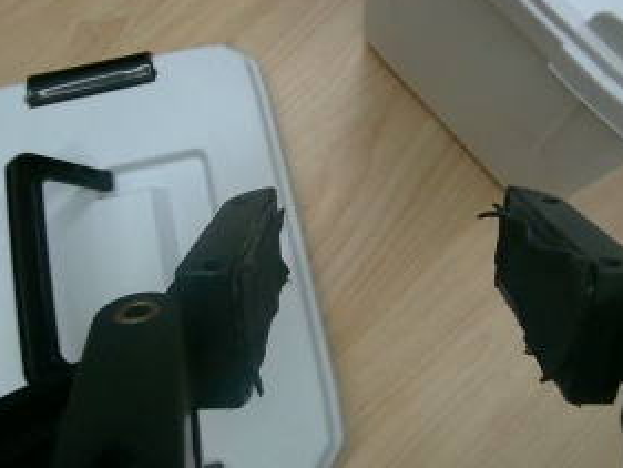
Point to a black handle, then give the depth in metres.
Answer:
(27,271), 0.189 metres

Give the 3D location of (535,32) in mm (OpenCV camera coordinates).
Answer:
(76, -68, 155)

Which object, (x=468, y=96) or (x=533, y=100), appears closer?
(x=533, y=100)

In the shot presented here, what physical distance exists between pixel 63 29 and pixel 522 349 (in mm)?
332

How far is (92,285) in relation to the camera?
0.251 meters

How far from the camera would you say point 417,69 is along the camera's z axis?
0.255 metres

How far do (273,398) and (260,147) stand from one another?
5.12 inches

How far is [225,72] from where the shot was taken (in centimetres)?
27.3

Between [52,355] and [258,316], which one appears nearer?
[258,316]

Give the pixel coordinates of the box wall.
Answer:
[508,114]

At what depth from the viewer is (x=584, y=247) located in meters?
0.077

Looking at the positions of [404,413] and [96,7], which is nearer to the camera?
[404,413]

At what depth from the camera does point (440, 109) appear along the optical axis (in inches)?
10.42

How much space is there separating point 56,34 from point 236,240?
29.2 cm

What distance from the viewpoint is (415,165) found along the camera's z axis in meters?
0.276

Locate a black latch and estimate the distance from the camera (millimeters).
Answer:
[89,76], 272 millimeters

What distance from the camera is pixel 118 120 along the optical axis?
27.0 centimetres

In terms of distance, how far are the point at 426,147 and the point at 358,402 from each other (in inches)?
5.84

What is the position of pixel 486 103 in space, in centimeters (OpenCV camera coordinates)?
(8.3, -6.2, 21.9)

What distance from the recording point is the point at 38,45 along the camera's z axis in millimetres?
310
